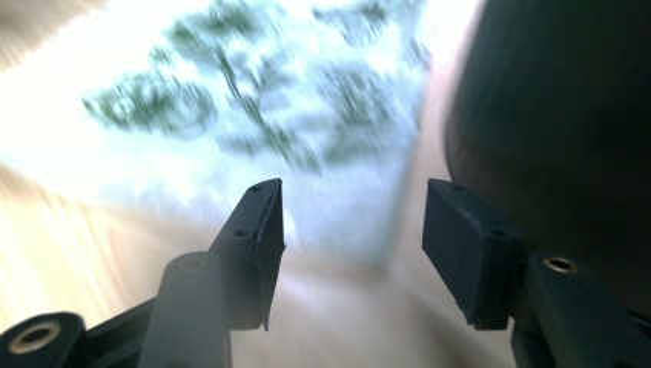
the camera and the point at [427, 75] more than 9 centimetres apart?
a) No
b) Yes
b

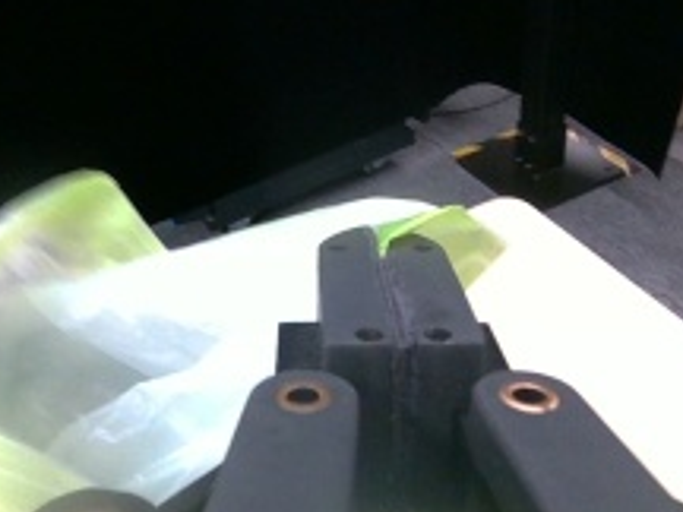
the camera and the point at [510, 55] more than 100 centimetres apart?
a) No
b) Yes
b

